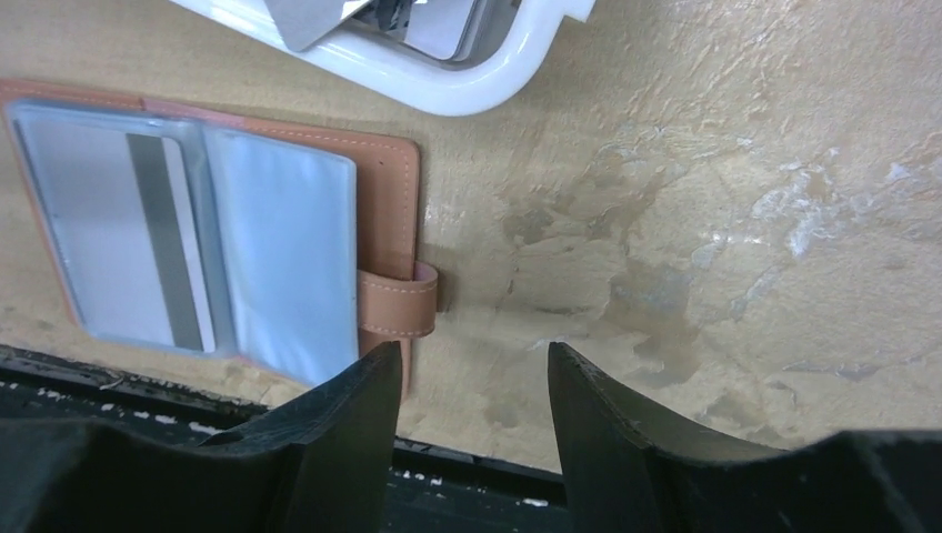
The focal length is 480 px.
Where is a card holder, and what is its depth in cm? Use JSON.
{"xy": [213, 211], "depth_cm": 17.1}
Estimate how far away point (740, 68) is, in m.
0.124
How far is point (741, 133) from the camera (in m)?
0.130
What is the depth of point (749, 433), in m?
0.170
